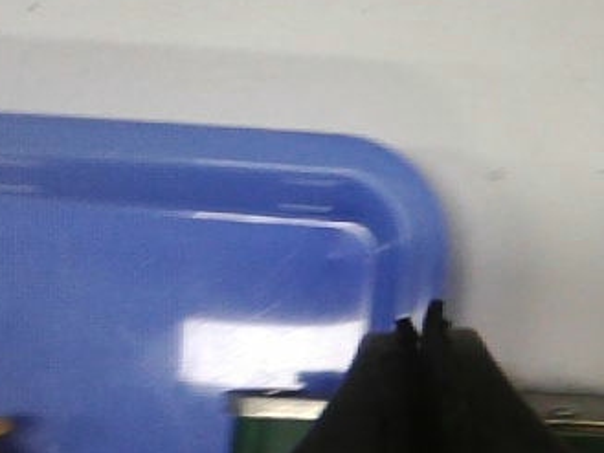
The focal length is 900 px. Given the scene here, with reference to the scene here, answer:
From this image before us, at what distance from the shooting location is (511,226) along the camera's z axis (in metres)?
0.286

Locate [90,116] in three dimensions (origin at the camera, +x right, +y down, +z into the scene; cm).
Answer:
(-7.1, -3.8, 31.6)

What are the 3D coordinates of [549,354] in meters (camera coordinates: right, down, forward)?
(0.078, 0.041, 0.279)

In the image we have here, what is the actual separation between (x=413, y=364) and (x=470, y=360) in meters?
0.011

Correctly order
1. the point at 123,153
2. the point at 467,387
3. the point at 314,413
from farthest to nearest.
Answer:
the point at 123,153, the point at 314,413, the point at 467,387

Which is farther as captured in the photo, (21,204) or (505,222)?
(21,204)

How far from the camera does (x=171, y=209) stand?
12.10 inches

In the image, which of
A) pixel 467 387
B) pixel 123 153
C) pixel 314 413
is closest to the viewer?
pixel 467 387

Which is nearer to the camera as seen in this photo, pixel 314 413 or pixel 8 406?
pixel 314 413

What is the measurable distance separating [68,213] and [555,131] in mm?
164

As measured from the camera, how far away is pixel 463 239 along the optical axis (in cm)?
28.8

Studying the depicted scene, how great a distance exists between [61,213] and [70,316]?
0.112 feet

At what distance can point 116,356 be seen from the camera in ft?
1.014

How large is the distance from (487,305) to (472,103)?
2.64 inches

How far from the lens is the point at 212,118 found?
12.17 inches

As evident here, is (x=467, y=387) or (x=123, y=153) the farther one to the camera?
(x=123, y=153)

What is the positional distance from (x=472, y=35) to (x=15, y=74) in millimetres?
157

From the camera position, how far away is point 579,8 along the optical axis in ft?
0.957

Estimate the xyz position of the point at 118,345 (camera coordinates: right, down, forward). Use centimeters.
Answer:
(-6.0, 3.9, 30.9)

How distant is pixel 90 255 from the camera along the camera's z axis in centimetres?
31.2

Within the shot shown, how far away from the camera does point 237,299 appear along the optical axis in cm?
30.2

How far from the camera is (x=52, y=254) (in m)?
0.315

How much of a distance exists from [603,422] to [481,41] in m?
0.135
